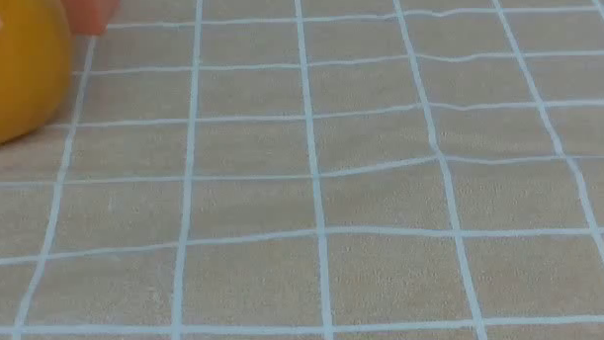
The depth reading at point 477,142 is 35.9 cm.
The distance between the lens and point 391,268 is 30.4 cm.
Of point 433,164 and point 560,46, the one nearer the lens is point 433,164.
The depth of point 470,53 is 41.2 cm.
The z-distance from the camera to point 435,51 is 41.4 cm.
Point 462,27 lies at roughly 43.0 cm from the camera.
